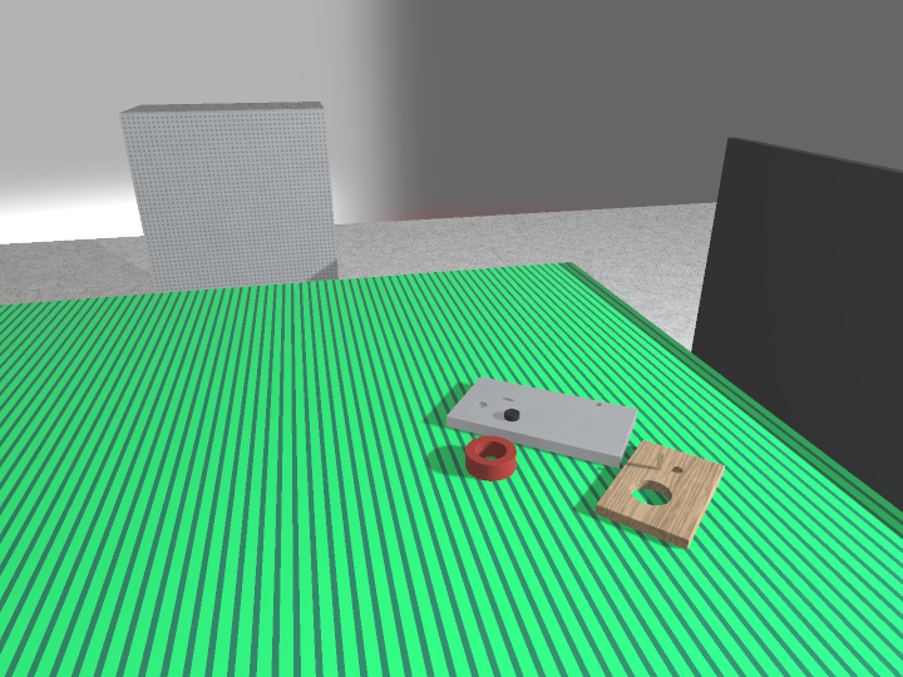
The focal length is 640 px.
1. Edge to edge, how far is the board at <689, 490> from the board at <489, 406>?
0.007 meters.
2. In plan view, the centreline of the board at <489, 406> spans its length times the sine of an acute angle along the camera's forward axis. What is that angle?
24°.
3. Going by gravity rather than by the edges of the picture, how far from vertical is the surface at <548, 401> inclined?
90°.
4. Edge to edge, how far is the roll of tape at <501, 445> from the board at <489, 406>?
0.023 meters.
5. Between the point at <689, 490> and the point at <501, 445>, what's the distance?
0.182 meters.
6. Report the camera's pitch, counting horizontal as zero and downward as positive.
25°.
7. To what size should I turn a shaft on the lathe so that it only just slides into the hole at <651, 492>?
0.037 meters.
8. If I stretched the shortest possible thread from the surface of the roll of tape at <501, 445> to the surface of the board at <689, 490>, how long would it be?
0.091 meters.
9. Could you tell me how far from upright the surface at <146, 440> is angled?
90°.
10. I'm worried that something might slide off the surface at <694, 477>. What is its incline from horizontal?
0°.
